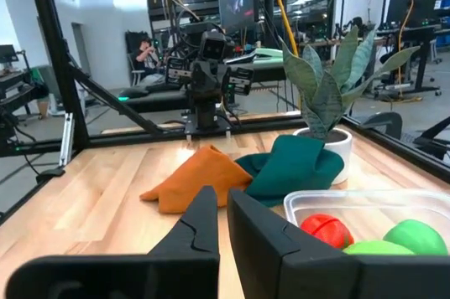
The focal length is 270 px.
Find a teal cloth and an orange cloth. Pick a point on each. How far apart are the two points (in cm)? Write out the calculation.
Teal cloth: at (300, 167), depth ≈ 39.3 cm
Orange cloth: at (208, 168), depth ≈ 41.2 cm
Difference in the image plane ≈ 13.1 cm
Depth difference = 41.2 - 39.3 = 1.9 cm
Total distance = √(difference in the image plane² + depth difference²) = √(13.1² + 1.9²) = 13.2 cm
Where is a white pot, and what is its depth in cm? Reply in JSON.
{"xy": [341, 146], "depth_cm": 43.9}
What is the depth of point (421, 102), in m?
3.460
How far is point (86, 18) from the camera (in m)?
4.449
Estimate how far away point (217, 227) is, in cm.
7.2
